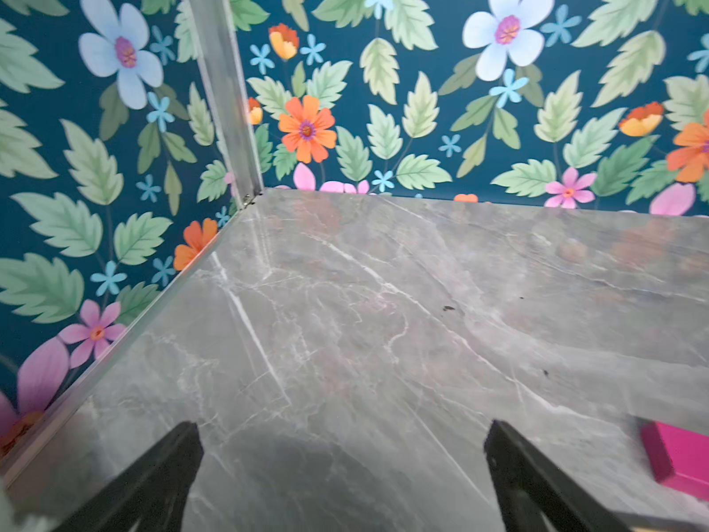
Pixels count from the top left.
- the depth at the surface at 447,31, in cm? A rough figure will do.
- It's roughly 34cm from the lens.
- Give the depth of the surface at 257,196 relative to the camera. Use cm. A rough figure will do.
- 45cm, roughly.
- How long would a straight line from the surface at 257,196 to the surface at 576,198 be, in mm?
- Estimated: 444mm.
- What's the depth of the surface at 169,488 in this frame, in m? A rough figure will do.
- Approximately 0.08m.
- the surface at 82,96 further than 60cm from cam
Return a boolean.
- false
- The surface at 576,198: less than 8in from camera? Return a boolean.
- false
